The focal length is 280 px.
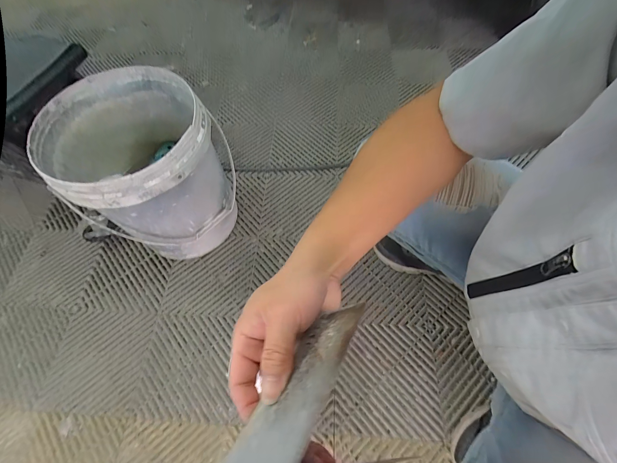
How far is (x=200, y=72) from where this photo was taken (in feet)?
3.29

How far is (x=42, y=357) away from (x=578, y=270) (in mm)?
898

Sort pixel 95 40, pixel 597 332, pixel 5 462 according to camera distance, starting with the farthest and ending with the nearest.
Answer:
pixel 95 40
pixel 5 462
pixel 597 332

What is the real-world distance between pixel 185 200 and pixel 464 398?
654 millimetres

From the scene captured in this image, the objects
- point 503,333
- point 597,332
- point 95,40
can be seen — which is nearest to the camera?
point 597,332

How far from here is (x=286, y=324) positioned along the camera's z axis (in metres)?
0.19

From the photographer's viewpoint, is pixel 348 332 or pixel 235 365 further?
pixel 235 365

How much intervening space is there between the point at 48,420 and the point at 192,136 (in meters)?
0.62

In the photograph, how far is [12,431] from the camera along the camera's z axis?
21.50 inches

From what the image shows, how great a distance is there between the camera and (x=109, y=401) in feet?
1.86

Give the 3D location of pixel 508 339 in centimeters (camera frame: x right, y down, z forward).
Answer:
(17.6, 9.6, 25.0)

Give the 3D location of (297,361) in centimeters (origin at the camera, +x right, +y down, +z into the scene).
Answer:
(-0.7, 9.0, 19.7)

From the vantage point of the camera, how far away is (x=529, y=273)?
0.25m

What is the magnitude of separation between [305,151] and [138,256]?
21.22 inches

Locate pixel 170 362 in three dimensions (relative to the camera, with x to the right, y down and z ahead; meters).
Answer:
(-0.293, 0.279, 0.601)

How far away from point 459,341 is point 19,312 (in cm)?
98.0

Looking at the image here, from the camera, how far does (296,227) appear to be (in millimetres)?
743

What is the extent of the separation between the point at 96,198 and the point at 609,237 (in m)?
0.57

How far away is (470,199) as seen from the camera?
33.8 centimetres

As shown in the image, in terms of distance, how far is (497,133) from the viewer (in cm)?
22.5

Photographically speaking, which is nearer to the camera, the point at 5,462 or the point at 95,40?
the point at 5,462

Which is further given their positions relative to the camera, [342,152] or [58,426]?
[342,152]

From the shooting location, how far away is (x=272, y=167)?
830 millimetres
